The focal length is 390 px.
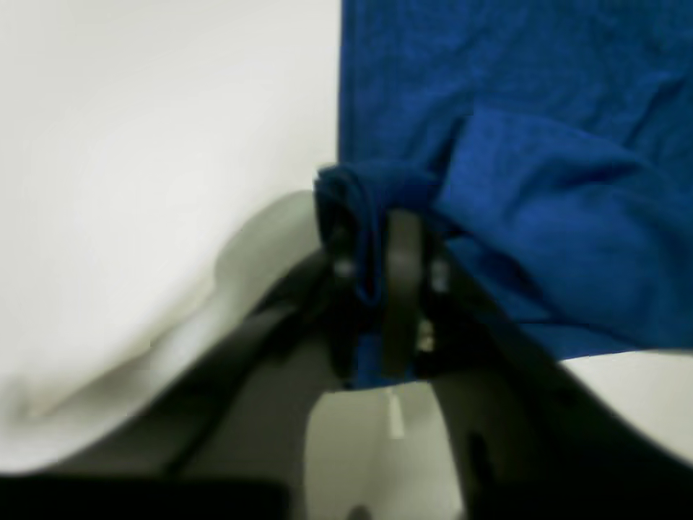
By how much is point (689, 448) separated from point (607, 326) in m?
0.09

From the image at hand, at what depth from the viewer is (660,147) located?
0.20m

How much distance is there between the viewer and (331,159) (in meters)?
0.15

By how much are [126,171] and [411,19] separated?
13.0cm

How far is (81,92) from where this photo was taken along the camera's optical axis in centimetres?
13.7

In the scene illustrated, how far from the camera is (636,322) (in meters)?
0.17

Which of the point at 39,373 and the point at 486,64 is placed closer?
the point at 39,373

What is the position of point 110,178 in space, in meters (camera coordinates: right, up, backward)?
(-0.075, 0.026, -0.135)

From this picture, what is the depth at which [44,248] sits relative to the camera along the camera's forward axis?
12.8 cm

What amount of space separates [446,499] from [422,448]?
2.1 centimetres

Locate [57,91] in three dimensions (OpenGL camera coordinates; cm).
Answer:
(-9.1, 5.4, -13.5)

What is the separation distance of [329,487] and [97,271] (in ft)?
0.34

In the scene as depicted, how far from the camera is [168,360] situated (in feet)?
0.43

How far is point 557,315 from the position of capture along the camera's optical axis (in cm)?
15.8

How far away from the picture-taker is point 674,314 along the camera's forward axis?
17.3 centimetres

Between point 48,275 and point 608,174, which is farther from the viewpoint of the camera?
point 608,174

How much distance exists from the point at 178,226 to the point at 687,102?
10.93 inches

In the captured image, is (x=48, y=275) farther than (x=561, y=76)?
No

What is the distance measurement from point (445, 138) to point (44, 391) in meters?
0.16

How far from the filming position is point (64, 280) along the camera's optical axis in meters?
0.13

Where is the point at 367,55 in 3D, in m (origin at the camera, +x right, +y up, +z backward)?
(0.009, 0.084, -0.162)
